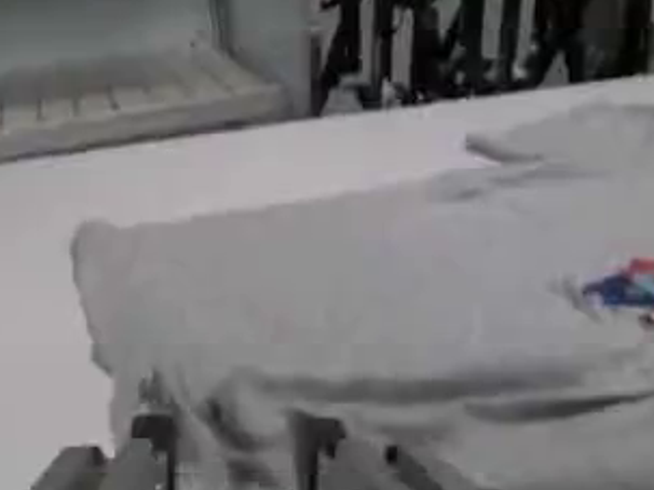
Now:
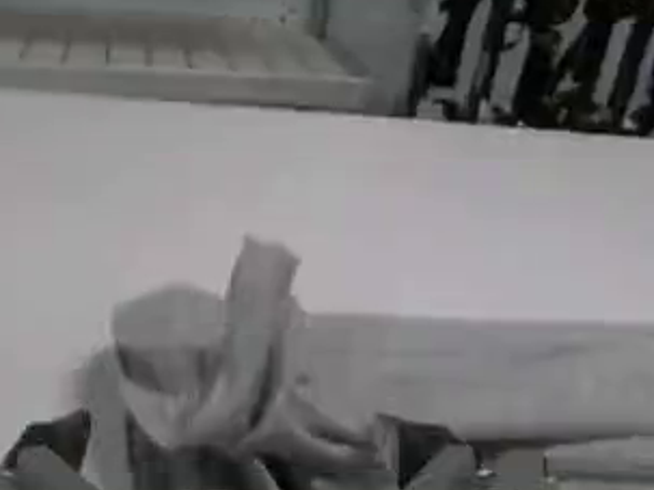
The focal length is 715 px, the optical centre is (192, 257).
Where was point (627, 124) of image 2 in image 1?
[518, 74]
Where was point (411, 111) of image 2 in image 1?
[316, 108]
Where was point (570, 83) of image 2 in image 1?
[459, 48]
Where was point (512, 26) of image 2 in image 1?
[396, 10]
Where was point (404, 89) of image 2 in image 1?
[307, 88]
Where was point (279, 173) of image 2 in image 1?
[201, 194]
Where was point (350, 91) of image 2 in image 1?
[263, 100]
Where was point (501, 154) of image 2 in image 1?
[387, 135]
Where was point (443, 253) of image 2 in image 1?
[340, 233]
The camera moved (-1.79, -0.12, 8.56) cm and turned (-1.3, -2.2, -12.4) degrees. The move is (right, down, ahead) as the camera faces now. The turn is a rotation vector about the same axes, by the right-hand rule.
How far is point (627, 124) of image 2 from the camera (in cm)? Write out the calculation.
Same point in image 1: (518, 74)
Lens distortion: small
Without the rotation = (518, 74) rotated by (1.3, 2.2, 12.4) degrees = (588, 132)
Disparity in x = 588 - 627 = -39 px
Pixels from centre = 588 - 192 = 396 px
Depth = (focal length · move right - pixels from centre · move ahead) / disparity = (715 · (-1.79) - 396 · 8.56) / (-39) = (-1279.85 - 3389.76) / (-39) = -4669.61 / (-39) = 119.7 cm
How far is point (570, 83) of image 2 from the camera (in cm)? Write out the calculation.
Same point in image 1: (459, 48)
Lens distortion: small
Without the rotation = (459, 48) rotated by (1.3, 2.2, 12.4) degrees = (534, 94)
Disparity in x = 534 - 570 = -36 px
Pixels from centre = 534 - 192 = 342 px
Depth = (focal length · move right - pixels from centre · move ahead) / disparity = (715 · (-1.79) - 342 · 8.56) / (-36) = (-1279.85 - 2927.52) / (-36) = -4207.37 / (-36) = 116.9 cm
